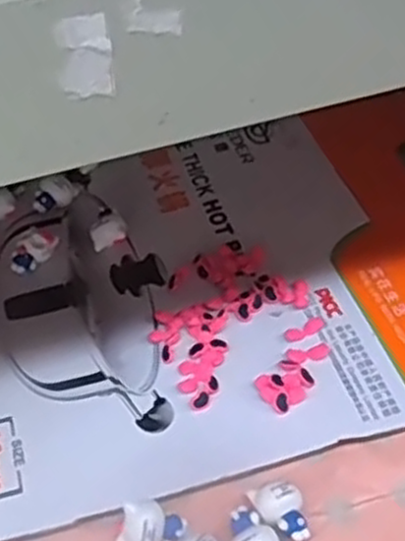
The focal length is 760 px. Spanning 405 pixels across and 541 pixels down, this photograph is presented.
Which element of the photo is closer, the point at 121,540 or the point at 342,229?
the point at 121,540

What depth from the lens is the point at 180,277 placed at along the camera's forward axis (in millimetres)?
502

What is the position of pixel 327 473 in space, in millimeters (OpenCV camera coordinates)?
(67, 109, 412)

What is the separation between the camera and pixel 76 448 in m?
0.419

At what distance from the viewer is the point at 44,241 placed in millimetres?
516

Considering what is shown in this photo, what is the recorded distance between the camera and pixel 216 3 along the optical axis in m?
0.235

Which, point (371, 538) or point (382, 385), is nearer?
point (371, 538)

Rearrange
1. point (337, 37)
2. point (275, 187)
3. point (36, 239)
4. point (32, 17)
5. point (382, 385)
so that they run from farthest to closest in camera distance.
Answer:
point (275, 187)
point (36, 239)
point (382, 385)
point (337, 37)
point (32, 17)

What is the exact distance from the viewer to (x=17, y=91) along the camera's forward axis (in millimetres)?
232

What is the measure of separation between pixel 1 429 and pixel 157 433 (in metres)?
0.090

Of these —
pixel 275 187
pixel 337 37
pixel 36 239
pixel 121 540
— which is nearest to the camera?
pixel 337 37

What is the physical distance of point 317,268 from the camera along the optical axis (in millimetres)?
504

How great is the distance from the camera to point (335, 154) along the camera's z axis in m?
0.585

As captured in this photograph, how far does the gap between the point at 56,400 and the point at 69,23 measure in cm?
26.9

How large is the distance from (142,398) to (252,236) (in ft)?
0.496

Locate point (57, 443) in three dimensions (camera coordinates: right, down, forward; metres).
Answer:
(-0.081, 0.096, 0.421)

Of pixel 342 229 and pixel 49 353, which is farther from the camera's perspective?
pixel 342 229

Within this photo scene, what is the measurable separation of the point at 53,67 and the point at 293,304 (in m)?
0.284

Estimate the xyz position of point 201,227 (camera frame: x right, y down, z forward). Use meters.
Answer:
(-0.001, -0.030, 0.541)

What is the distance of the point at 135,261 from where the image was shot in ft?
1.717

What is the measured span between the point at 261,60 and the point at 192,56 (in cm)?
2.6

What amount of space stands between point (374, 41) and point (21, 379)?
291mm

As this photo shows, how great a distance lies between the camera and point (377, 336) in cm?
46.0
